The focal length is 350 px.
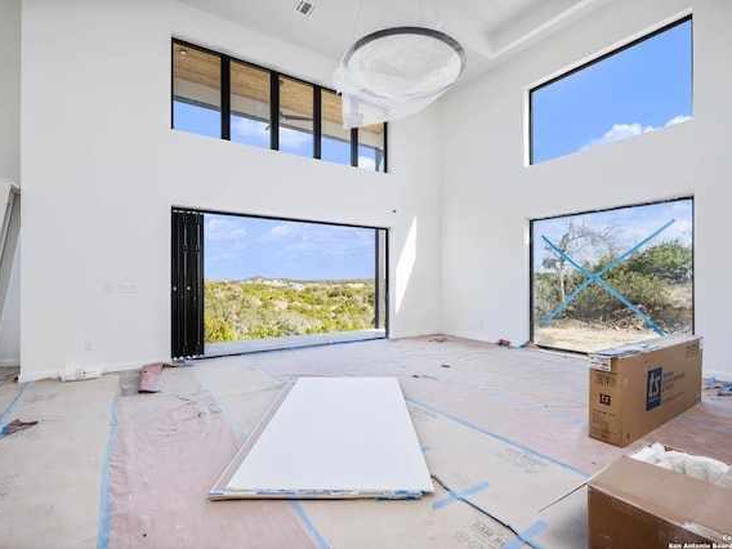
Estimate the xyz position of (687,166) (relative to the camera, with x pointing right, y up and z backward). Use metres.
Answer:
(3.60, 1.21, -3.91)

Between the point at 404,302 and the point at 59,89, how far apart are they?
5.50 m

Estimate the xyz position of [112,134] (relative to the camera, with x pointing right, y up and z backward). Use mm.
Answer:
(-2984, 1647, -4080)

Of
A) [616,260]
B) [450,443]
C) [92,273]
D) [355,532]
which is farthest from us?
[616,260]

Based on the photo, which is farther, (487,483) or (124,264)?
(124,264)

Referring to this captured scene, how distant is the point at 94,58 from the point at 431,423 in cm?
529

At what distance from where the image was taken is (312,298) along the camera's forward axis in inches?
323

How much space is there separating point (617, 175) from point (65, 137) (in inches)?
261

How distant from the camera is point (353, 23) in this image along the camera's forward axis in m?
4.95

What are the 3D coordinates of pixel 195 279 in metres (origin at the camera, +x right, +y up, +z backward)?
(-2.28, -0.06, -4.62)

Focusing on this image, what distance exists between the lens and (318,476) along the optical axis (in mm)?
1807

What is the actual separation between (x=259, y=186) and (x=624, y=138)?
4882mm

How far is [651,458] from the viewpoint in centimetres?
147

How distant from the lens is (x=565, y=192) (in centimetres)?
503

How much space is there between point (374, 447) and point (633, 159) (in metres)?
4.67

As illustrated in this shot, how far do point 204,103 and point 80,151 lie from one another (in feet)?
5.69

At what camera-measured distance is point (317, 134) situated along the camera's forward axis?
18.6ft

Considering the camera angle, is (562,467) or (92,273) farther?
(92,273)

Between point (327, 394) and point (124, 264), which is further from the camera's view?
point (124, 264)

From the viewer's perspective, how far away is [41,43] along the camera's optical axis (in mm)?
3754

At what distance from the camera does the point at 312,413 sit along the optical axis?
267 cm

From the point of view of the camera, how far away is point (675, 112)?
13.4 feet

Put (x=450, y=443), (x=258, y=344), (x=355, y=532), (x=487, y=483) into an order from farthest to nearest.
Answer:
1. (x=258, y=344)
2. (x=450, y=443)
3. (x=487, y=483)
4. (x=355, y=532)
